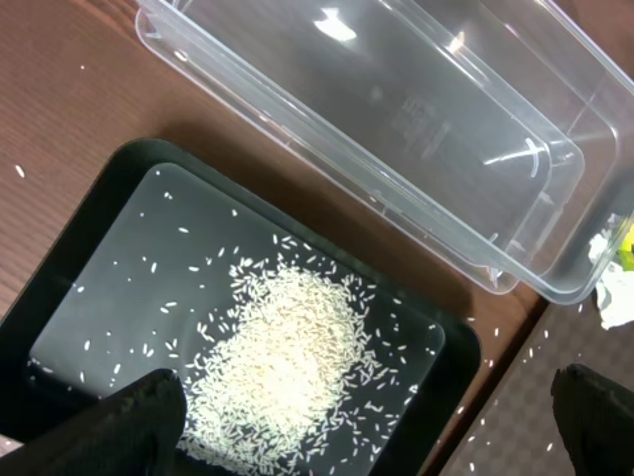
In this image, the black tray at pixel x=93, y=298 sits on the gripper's left.
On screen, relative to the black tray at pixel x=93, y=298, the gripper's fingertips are lower.
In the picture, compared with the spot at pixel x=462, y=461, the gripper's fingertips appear higher.
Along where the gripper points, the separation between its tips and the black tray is 6.1 inches.
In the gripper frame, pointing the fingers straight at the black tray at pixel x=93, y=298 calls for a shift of 6.8 inches left and 3.2 inches down.
